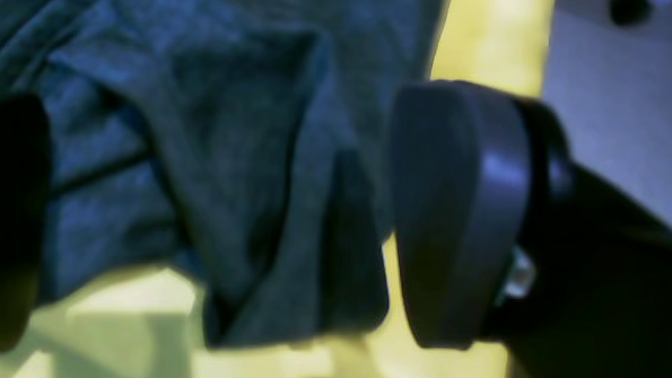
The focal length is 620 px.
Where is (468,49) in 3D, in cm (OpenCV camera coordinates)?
(5.0, -5.8, 25.9)

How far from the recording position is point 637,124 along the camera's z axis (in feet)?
5.368

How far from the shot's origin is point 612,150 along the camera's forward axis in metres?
1.588

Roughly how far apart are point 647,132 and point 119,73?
170.7 cm

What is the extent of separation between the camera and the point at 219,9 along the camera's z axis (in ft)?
0.468

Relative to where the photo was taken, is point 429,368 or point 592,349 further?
point 429,368

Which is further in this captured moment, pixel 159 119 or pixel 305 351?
pixel 305 351

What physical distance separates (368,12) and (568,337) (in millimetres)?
124

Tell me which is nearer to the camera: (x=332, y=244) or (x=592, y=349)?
(x=592, y=349)

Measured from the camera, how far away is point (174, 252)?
0.545 feet

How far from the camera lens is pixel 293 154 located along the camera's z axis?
0.157 m

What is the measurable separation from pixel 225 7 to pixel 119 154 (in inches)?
1.73

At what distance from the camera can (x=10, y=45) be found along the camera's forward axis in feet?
0.435

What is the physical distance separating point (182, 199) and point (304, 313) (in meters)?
0.042

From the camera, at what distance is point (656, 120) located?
5.462ft

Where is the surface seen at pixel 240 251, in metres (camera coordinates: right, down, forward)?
(-0.025, 0.015, 0.152)

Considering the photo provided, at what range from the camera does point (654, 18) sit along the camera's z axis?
5.637 ft
